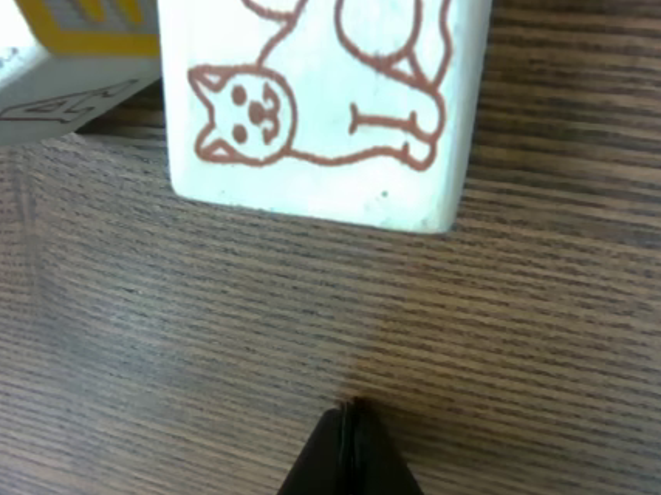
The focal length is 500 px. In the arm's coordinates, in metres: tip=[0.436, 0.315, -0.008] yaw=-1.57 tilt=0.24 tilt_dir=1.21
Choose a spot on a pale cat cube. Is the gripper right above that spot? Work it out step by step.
Pale cat cube: pixel (321, 65)
Where the gripper would land: (355, 421)
Gap right in the picture ≈ 0.003 m
Gap up in the picture ≈ 0.065 m
Picture right, in the arm's axes = (cos(yaw), sin(yaw)) = (cos(-1.57), sin(-1.57)) = (0.001, -1.000)
Picture up, in the arm's axes = (-sin(yaw), cos(yaw)) = (1.000, 0.001)
Move = gap right × picture right + gap up × picture up = 0.003 × (0.001, -1.000) + 0.065 × (1.000, 0.001) = (0.065, -0.003) m
Goal = tip + move = (0.436, 0.315) + (0.065, -0.003) = (0.501, 0.312) m
Distance to move = √(0.065² + (-0.003)²) = 0.065 m
Lined up (within 0.02 m)? 0.065 ≥ 0.02, so no
